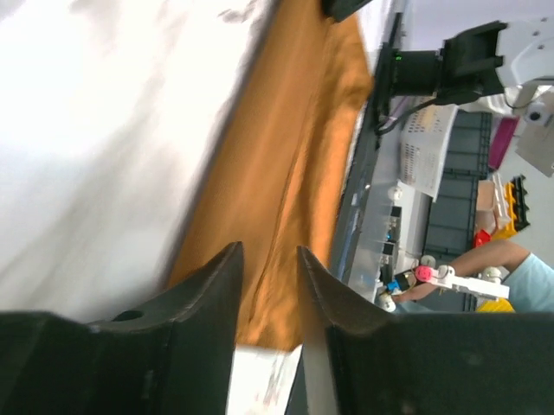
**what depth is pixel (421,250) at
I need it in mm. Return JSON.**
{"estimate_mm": 2306}

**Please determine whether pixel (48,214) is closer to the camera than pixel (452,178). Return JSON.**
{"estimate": true}

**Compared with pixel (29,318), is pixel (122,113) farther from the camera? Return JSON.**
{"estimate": true}

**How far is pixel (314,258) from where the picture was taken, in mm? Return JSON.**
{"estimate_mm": 124}

